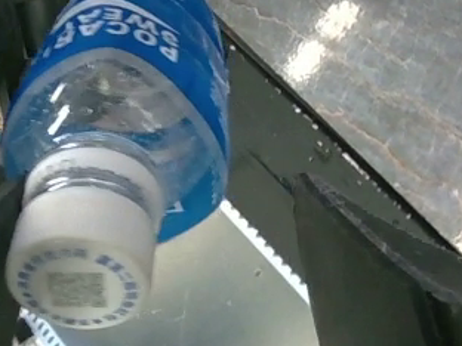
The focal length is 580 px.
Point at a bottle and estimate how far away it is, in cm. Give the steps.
Position in the image: (116, 130)
Edge pixels: (4, 126), (226, 121)
Apparent span = √((226 − 4)² + (126 − 121)²) = 222 px
Actual span ≈ 5.3 cm
Depth = focal length × actual span ÷ apparent span = 580 × 5.3 ÷ 222 = 13.8 cm
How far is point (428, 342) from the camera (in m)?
0.068
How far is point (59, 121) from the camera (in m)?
0.130
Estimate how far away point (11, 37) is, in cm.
20.7
